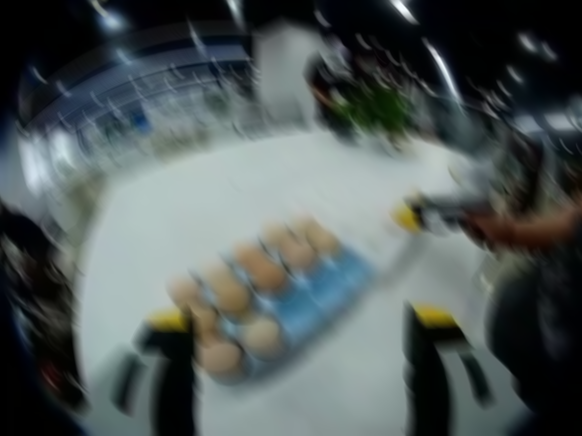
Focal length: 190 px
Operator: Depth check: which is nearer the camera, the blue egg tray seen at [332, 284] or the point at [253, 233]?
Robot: The blue egg tray seen at [332, 284]
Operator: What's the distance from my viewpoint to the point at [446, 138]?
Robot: Approximately 386.9 cm
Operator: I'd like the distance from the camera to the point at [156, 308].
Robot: Approximately 20.4 cm
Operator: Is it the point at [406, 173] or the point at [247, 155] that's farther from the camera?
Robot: The point at [247, 155]
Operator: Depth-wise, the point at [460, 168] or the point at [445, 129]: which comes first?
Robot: The point at [460, 168]
